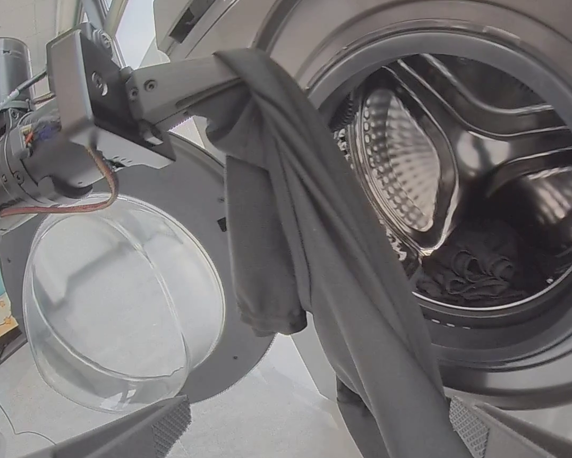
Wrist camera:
**Question:** Between point (x=293, y=100) and point (x=75, y=306), which is further from where the shot was taken?
[A] point (x=75, y=306)
[B] point (x=293, y=100)
**Answer:** A

**Question:** Camera distance of the cloth at (x=334, y=258)?
[A] 286 mm
[B] 142 mm
**Answer:** B

**Question:** closest to cam between point (x=162, y=94) and point (x=71, y=267)?
[A] point (x=162, y=94)
[B] point (x=71, y=267)
**Answer:** A

**Question:** What's farther from the viewpoint: point (x=331, y=218) or point (x=101, y=259)?
[A] point (x=331, y=218)
[B] point (x=101, y=259)
**Answer:** B

**Question:** I'm checking: point (x=488, y=352) further than 360 mm from the camera?
[A] No
[B] Yes
**Answer:** A

